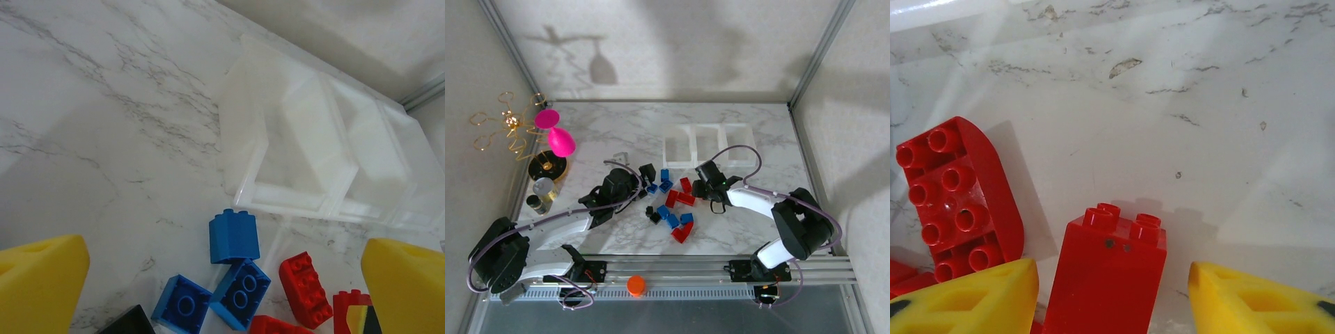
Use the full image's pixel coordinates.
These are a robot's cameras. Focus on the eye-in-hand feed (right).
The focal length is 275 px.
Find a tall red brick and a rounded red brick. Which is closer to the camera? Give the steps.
Tall red brick: pixel (1106, 279), depth ≈ 8.4 cm
Rounded red brick: pixel (956, 198), depth ≈ 10.6 cm
Comparison: 8.4 < 10.6
Closer: tall red brick
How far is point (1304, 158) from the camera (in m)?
0.10
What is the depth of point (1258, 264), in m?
0.10
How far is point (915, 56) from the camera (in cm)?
13.3
